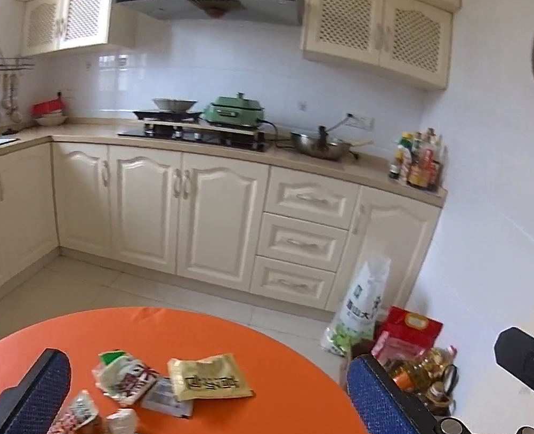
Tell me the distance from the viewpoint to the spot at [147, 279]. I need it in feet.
5.7
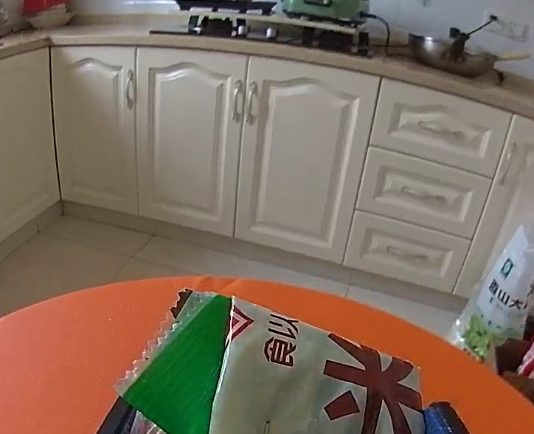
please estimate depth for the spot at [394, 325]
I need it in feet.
1.2
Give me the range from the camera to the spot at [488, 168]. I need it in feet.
4.4
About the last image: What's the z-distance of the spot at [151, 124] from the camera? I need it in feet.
5.4
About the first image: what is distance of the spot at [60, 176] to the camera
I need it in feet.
6.0
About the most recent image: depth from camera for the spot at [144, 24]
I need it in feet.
6.0
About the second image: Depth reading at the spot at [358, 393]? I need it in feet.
0.3
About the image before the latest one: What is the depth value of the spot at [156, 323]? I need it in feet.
1.2
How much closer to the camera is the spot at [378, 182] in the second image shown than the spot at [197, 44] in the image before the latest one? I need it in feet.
1.9
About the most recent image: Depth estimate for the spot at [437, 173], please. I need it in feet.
4.6
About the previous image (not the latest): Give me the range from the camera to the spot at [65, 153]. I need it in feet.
5.8
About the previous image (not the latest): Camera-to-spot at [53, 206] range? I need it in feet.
6.1
